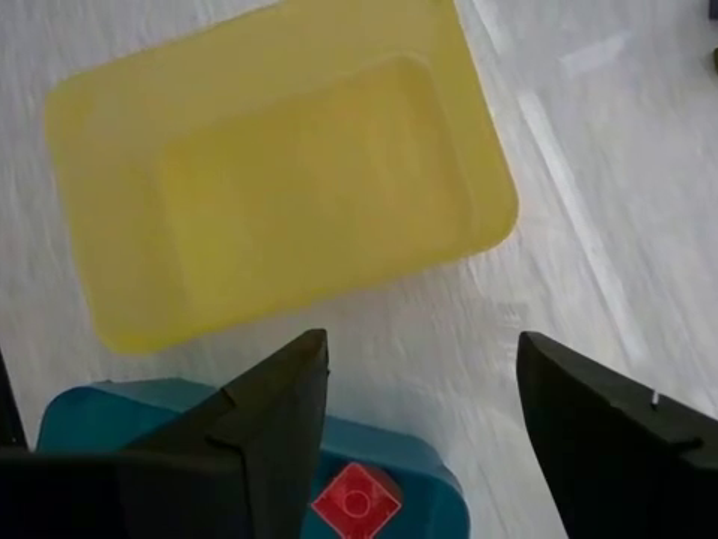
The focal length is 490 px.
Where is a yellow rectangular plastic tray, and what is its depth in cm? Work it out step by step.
Position in the image: (278, 156)
Edge pixels: (69, 221), (481, 96)
Span in the image = sqrt((481 - 69)^2 + (221 - 96)^2) = 431 px
Real span: about 24.6 cm
Depth = focal length * real span / span in the image = 490 * 24.6 / 431 = 28.0 cm
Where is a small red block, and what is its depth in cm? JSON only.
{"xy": [358, 503], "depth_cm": 22.8}
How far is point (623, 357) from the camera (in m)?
0.253
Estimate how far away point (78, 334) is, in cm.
28.6
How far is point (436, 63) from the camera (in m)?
0.264
